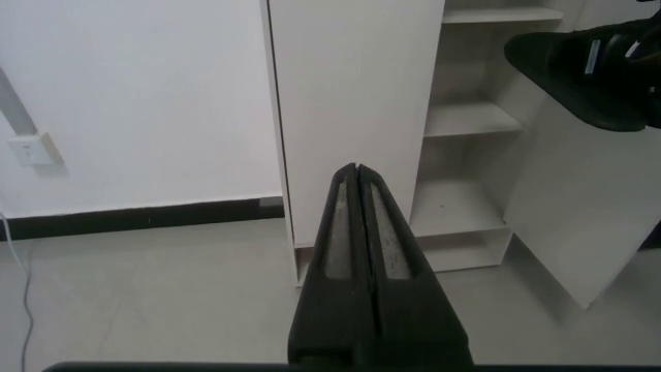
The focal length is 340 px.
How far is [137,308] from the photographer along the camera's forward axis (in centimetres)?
70.3

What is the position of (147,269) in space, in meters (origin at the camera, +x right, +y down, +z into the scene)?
(-0.425, 0.188, 0.773)

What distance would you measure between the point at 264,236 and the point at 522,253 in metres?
0.64

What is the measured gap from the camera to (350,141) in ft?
1.77

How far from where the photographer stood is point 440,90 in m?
0.79

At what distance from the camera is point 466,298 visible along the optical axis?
733 mm

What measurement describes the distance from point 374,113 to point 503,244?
0.47 meters

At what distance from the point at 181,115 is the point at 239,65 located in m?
0.17

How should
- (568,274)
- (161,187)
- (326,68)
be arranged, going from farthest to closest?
1. (161,187)
2. (568,274)
3. (326,68)

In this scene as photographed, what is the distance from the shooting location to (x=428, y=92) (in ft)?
1.68

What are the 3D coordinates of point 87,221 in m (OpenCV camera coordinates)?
(-0.600, 0.082, 0.820)

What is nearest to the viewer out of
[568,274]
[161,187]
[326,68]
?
[326,68]

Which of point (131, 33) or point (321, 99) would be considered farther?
point (131, 33)

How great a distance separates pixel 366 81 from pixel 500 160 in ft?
1.33

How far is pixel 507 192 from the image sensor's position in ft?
2.32

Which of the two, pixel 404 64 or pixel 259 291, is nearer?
pixel 404 64

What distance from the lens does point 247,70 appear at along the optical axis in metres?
0.70

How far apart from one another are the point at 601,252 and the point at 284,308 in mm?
580

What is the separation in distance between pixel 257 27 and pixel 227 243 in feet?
1.62

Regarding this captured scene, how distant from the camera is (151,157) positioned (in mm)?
768

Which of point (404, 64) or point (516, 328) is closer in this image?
point (404, 64)

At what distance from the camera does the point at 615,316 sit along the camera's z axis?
2.313ft

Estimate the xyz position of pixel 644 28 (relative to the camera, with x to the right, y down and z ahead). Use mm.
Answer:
(254, -129, 269)
